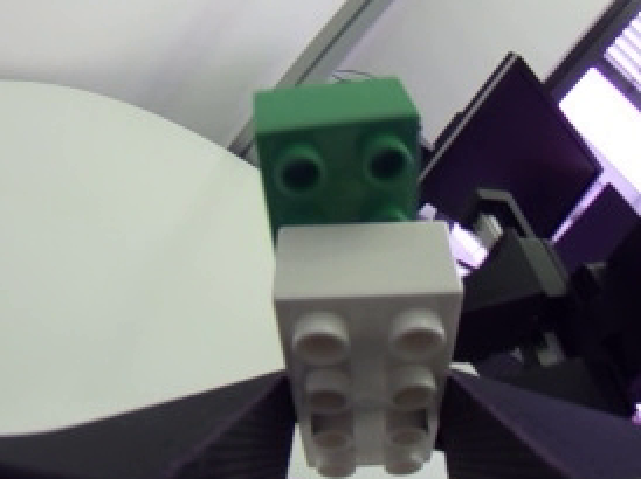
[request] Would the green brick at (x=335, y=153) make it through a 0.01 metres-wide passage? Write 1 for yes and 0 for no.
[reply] 0
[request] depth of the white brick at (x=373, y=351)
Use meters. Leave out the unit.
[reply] 0.095
